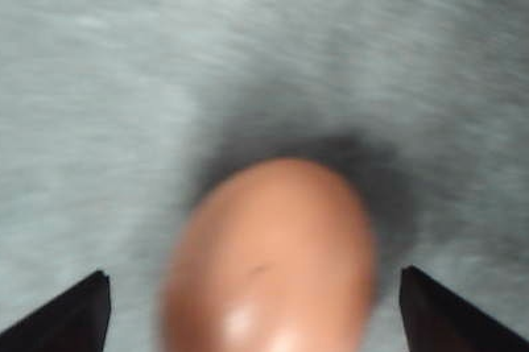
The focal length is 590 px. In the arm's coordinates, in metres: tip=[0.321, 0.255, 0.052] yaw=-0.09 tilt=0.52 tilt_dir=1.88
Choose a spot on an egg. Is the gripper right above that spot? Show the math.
Egg: at (265, 302)
Going straight down, the gripper lands at: (259, 288)
Gap right in the picture: about 0.003 m
Gap up in the picture: about -0.001 m
Picture right, in the arm's axes = (cos(yaw), sin(yaw)) = (cos(-0.09), sin(-0.09)) = (0.996, -0.090)
Picture up, in the arm's axes = (-sin(yaw), cos(yaw)) = (0.090, 0.996)
Move = gap right * picture right + gap up * picture up = 0.003 * (0.996, -0.090) + (-0.001) * (0.090, 0.996) = (0.003, -0.001) m
Target = tip + move = (0.321, 0.255) + (0.003, -0.001) = (0.324, 0.254) m
Distance to move = sqrt(0.003^2 + (-0.001)^2) = 0.003 m
Lined up (within 0.02 m)? 0.003 < 0.02, so yes
